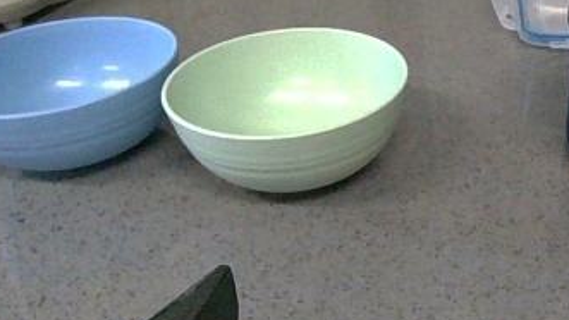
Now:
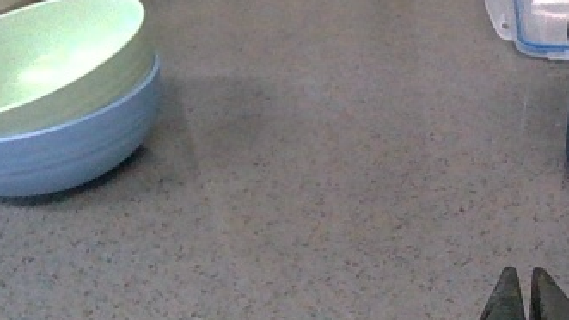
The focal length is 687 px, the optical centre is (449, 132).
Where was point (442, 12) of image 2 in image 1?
[448, 5]
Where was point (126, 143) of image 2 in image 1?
[148, 121]
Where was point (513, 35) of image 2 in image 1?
[516, 25]
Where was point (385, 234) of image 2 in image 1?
[394, 207]
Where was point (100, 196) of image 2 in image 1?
[123, 172]
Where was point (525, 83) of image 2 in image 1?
[528, 70]
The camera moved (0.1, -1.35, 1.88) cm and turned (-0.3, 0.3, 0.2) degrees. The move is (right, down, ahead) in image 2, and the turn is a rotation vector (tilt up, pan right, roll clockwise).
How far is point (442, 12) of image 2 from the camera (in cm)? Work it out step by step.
Same point in image 1: (448, 5)
Lens distortion: small
With the camera's turn undone = (448, 5) rotated by (0.3, -0.3, -0.2) degrees = (444, 1)
Disparity in y = 1 - 12 = -11 px
Pixels from centre = 1 - 132 = -131 px
Depth = (focal length * move down - pixels from centre * move ahead) / disparity = (687 * (-1.35) - (-131) * 1.88) / (-11) = (-927.45 - (-246.28)) / (-11) = -681.17 / (-11) = 61.9 cm
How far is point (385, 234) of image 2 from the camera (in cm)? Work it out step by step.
Same point in image 1: (394, 207)
Lens distortion: small
With the camera's turn undone = (394, 207) rotated by (0.3, -0.3, -0.2) degrees = (391, 204)
Disparity in y = 204 - 234 = -30 px
Pixels from centre = 204 - 132 = 72 px
Depth = (focal length * move down - pixels from centre * move ahead) / disparity = (687 * (-1.35) - 72 * 1.88) / (-30) = (-927.45 - 135.36) / (-30) = -1062.81 / (-30) = 35.4 cm
